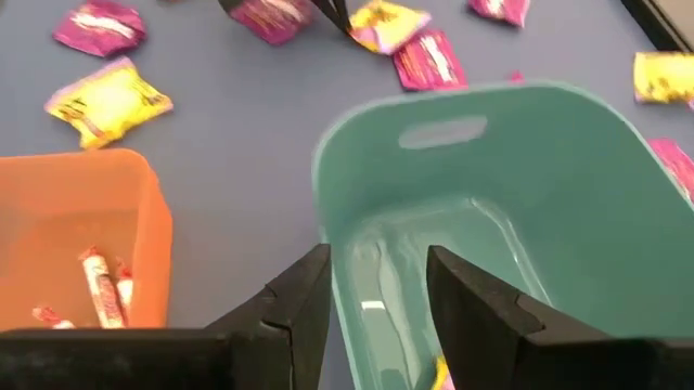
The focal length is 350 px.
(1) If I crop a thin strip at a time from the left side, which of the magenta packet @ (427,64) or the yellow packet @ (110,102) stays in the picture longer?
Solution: the magenta packet
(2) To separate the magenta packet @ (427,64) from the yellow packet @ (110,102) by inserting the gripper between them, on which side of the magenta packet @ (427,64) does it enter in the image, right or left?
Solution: left
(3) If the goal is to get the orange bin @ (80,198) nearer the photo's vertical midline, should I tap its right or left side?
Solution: left
